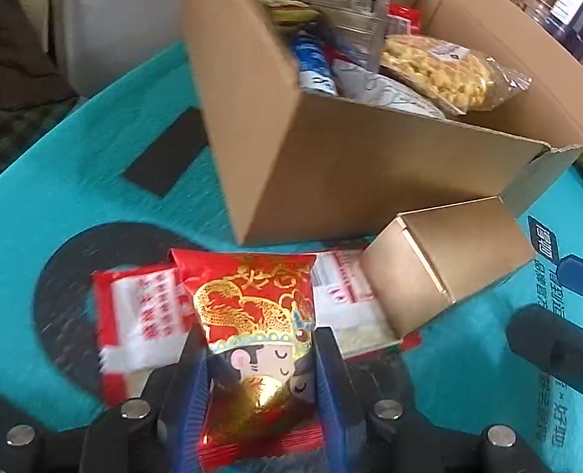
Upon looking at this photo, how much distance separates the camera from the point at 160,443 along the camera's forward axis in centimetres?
6.9

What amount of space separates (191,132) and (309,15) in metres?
0.120

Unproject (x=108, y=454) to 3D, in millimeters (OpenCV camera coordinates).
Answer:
(-34, 42, 60)

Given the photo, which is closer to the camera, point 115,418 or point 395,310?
point 115,418

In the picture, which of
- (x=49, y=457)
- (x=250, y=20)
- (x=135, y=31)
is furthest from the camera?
(x=135, y=31)

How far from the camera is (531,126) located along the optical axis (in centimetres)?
24.9

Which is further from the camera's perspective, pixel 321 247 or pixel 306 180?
pixel 321 247

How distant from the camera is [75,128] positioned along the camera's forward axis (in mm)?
181

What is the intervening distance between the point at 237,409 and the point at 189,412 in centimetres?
2.1

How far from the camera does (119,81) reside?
0.213 metres

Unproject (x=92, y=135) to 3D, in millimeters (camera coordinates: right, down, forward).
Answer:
(-106, -55, 183)

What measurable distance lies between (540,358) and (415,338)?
7.3cm

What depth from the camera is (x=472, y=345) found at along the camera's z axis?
7.39 inches

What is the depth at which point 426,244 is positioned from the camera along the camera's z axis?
0.150 m

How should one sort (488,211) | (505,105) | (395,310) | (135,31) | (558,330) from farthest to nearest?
(135,31) → (505,105) → (488,211) → (395,310) → (558,330)

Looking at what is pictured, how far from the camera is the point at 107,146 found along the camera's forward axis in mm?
183

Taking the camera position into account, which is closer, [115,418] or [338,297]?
[115,418]

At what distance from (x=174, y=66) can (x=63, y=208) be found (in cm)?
14.0

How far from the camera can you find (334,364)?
98 mm

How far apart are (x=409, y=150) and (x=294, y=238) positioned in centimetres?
7.0

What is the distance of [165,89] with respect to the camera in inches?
8.81

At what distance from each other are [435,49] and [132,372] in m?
0.282

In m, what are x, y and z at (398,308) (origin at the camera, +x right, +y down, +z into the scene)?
(0.047, 0.031, 0.162)
